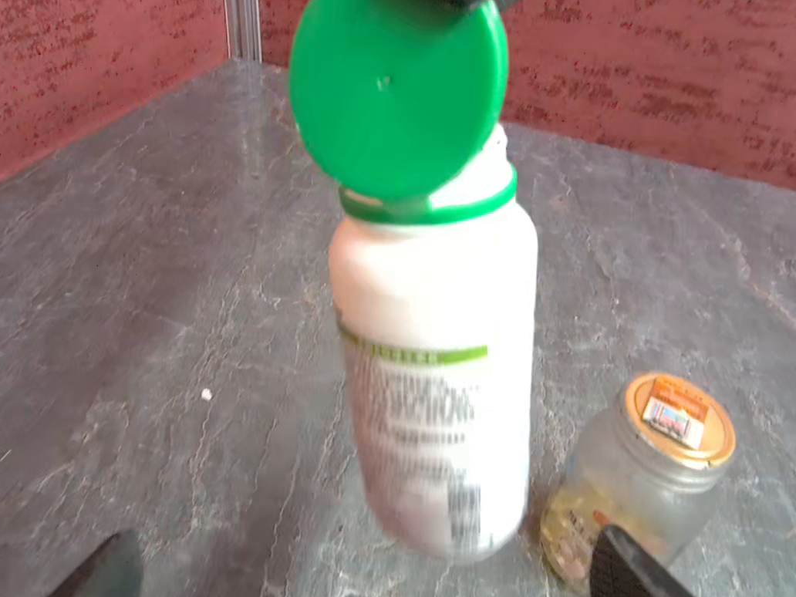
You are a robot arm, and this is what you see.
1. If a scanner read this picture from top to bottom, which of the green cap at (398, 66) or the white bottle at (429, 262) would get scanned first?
the green cap
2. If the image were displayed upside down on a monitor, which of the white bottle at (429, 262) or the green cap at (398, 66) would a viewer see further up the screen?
the white bottle
